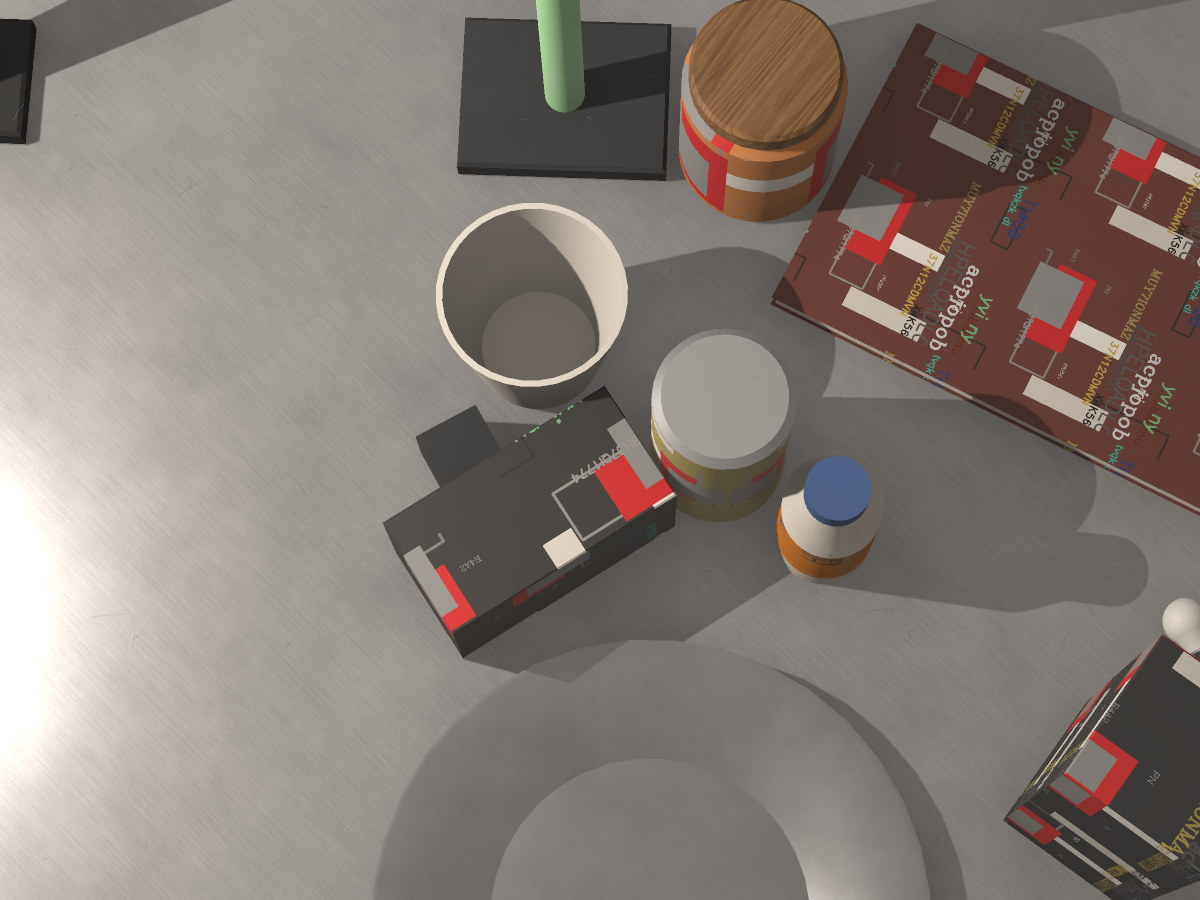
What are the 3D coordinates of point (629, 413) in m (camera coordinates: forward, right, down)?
(1.331, 0.015, -0.018)

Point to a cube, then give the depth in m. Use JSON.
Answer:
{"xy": [457, 445], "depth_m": 1.294}

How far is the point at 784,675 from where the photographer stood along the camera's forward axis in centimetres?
128.2

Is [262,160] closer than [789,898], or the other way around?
[789,898]

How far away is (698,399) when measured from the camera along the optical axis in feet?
3.957

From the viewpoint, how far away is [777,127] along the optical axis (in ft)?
4.081

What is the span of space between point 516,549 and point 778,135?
228 millimetres

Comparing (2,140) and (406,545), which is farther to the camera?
(2,140)

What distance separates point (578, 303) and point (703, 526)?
0.422 feet

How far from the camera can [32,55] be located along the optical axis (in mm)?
1375

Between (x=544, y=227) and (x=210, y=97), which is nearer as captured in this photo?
(x=544, y=227)

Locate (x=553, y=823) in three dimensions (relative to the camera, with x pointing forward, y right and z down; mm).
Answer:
(1280, -22, 179)

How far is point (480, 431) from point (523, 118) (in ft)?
0.557

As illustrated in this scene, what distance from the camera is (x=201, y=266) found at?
53.24 inches

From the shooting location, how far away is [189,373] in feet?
4.393

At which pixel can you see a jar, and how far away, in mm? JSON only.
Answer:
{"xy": [761, 109], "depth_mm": 1246}

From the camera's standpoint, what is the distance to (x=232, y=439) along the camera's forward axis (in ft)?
4.366

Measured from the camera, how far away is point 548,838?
1278 mm

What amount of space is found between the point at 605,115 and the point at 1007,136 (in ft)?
0.667
